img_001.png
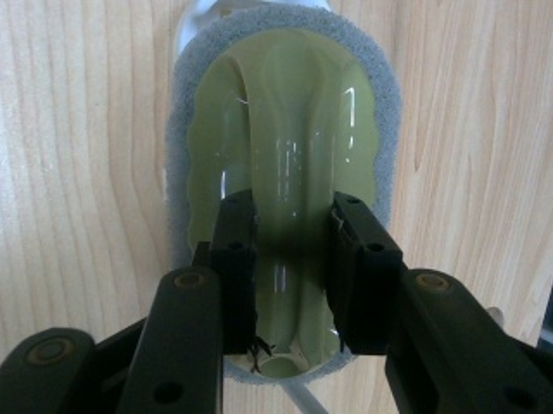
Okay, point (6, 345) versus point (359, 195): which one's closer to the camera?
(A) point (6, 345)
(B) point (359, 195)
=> (B) point (359, 195)
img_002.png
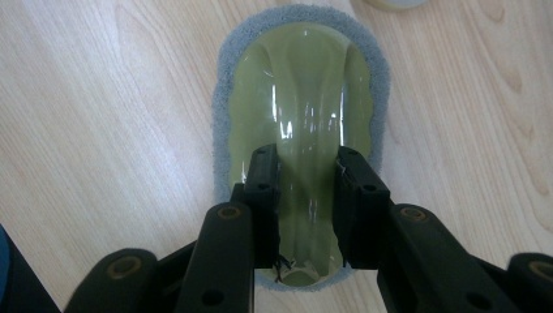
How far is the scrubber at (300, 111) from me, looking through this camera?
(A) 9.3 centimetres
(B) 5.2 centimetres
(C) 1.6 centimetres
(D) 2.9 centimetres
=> (A) 9.3 centimetres
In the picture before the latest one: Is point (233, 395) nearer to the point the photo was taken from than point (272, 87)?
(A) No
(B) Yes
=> (A) No
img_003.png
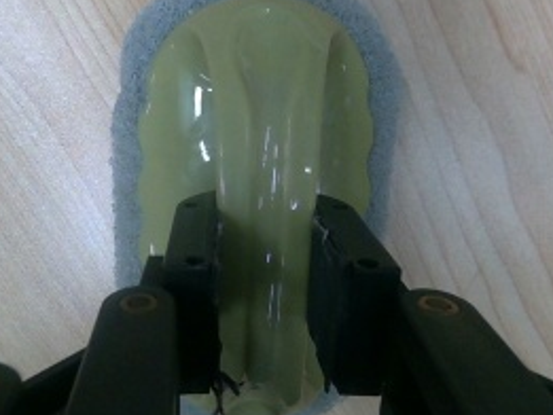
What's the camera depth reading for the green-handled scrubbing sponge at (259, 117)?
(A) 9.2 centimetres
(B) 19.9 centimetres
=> (A) 9.2 centimetres
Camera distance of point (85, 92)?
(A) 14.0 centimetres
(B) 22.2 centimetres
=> (A) 14.0 centimetres
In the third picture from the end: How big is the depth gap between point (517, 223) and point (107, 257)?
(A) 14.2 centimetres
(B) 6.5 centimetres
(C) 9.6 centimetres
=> (A) 14.2 centimetres
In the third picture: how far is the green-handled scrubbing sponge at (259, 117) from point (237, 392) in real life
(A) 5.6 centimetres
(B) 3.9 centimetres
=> (A) 5.6 centimetres
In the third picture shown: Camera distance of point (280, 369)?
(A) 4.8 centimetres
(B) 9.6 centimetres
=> (B) 9.6 centimetres
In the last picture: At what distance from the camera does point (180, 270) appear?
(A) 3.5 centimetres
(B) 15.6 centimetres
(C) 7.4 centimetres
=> (C) 7.4 centimetres
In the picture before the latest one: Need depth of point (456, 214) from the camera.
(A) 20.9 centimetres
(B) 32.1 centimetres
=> (A) 20.9 centimetres
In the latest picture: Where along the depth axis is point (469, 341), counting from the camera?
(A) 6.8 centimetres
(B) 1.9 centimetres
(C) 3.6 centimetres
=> (A) 6.8 centimetres
